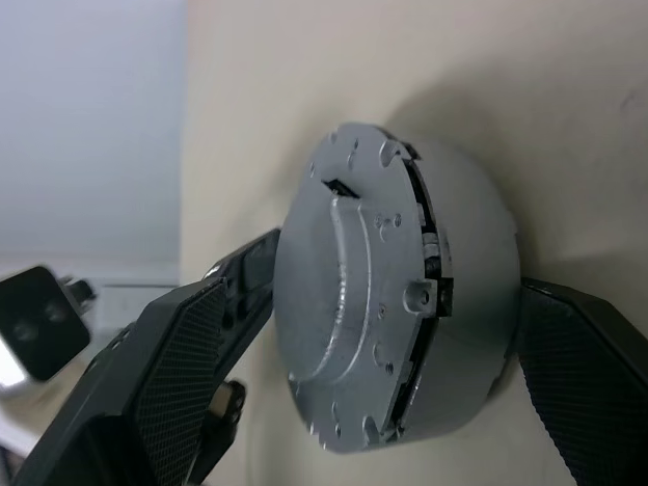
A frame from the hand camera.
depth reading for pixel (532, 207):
10 cm
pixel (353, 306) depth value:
9 cm
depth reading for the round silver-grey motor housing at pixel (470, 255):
8 cm
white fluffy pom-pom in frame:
no
